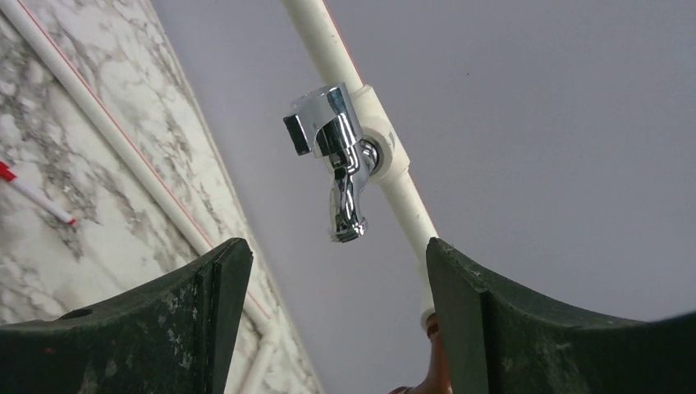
How much distance separates the camera from the spot at pixel 498,79, in m? Tell me briefly.
Answer:
0.551m or so.
Could you check if the spot at pixel 348,327 is closer to the camera than 0.3m? Reply YES or NO.
Answer:
NO
Which is further into the scene, the spot at pixel 7,187 or the spot at pixel 350,280? Tell me briefly.
Answer:
The spot at pixel 350,280 is deeper.
What's the range from the camera to the spot at pixel 27,163, in m? Tell me briefly.
Answer:
Maybe 0.397m.
How far is the spot at pixel 27,163 from the spot at pixel 7,187, in m? Tell me briefly.
Answer:
roughly 0.038m
